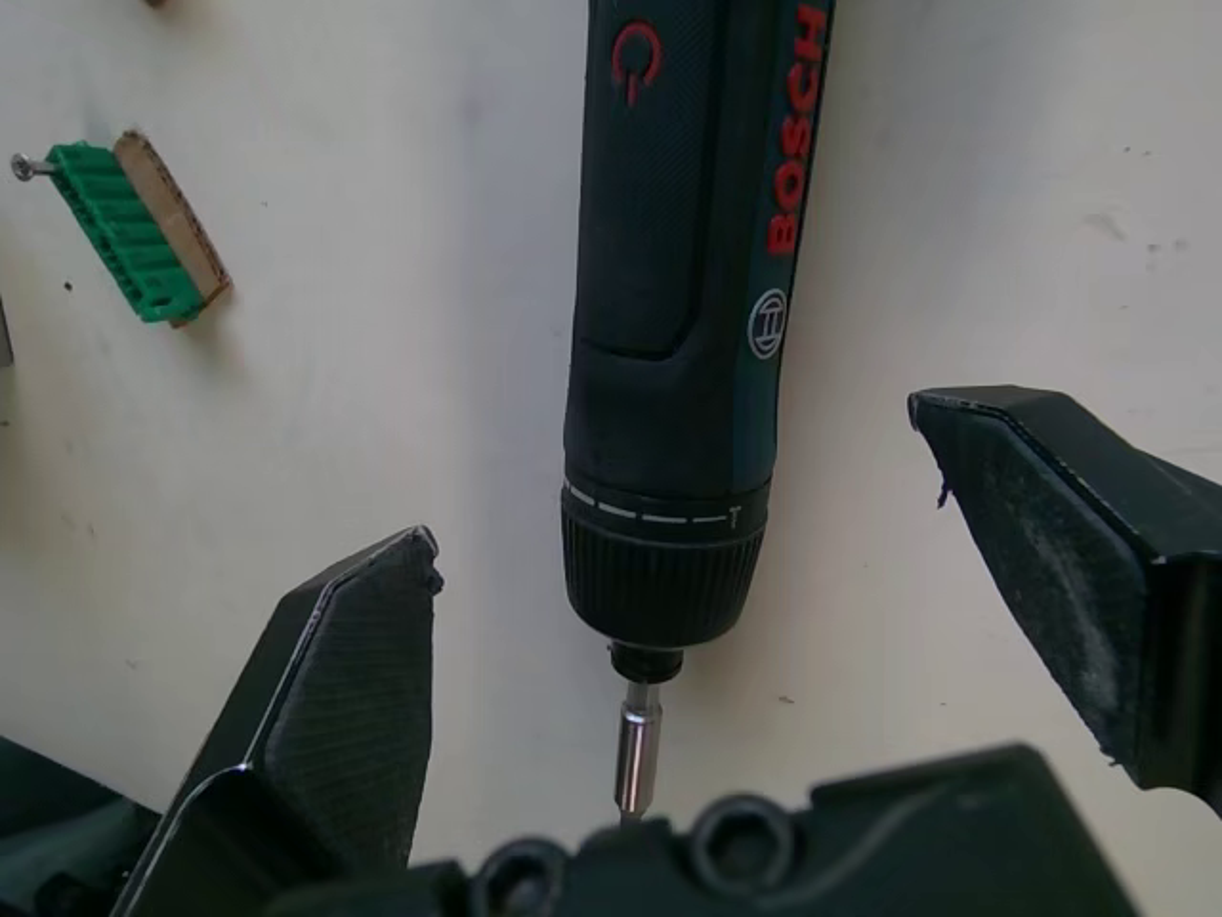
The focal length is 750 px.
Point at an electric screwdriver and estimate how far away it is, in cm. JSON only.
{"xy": [692, 287], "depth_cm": 10.9}
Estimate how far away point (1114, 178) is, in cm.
11.4
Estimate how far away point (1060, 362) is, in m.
0.123
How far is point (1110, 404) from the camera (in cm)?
12.2
